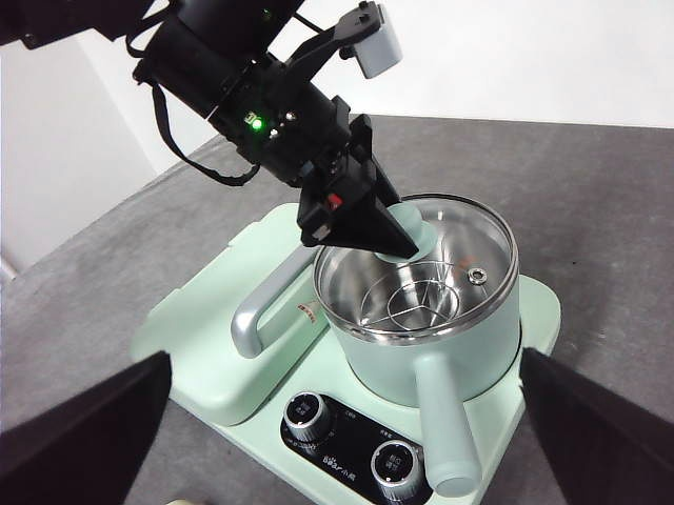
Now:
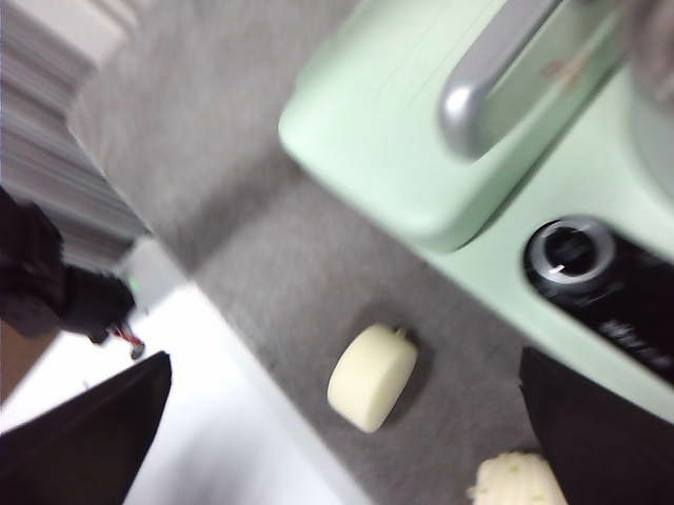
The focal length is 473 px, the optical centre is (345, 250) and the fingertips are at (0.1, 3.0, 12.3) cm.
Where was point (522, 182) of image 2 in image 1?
[286, 377]
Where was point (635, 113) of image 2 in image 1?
[337, 332]
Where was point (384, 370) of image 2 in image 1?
out of view
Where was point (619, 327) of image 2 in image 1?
[330, 459]
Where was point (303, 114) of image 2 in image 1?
[149, 338]
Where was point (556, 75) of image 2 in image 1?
[303, 311]
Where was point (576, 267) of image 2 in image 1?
[305, 418]
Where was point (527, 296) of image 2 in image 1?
[280, 448]
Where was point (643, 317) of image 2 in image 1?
[344, 450]
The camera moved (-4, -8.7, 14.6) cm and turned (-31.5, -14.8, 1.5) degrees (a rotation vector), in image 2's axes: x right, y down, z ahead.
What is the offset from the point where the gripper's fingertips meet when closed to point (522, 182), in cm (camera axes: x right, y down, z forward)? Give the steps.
In image 1: (286, 377)
Lens distortion: small
Without the rotation = (286, 377) rotated by (31.5, 14.8, -1.5) degrees = (412, 108)
Parallax in x = 412 - 522 = -110 px
Pixels from centre = 412 - 345 = 67 px
Depth = (focal length * move right - pixels from centre * move ahead) / parallax = (473 * (-4) - 67 * 14.6) / (-110) = (-1892 - 978.2) / (-110) = -2870.2 / (-110) = 26.1 cm
Right of the camera = (x - centre x) * depth / focal length = (522 - 345) * 26.1 / 473 = 9.8 cm
Down from the camera = (y - centre y) * depth / focal length = (182 - 250) * 26.1 / 473 = -3.8 cm
From the fingertips = (right, down, depth) - fingertips = (9.8, -3.8, 26.1) - (0.1, 3.0, 12.3) = (9.7, -6.8, 13.8) cm
If I closed now, would that point be between the fingertips? no
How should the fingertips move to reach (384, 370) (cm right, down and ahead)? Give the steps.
In image 1: out of view, so can't triangulate
Depth: about 29.3 cm
Right of the camera = (x - centre x) * depth / focal length = (384 - 345) * 29.3 / 473 = 2.4 cm
Down from the camera = (y - centre y) * depth / focal length = (370 - 250) * 29.3 / 473 = 7.4 cm
From the fingertips = (right, down, depth) - fingertips = (2.4, 7.4, 29.3) - (0.1, 3.0, 12.3) = (2.3, 4.4, 17.0) cm
If I closed now, would that point be between the fingertips? no
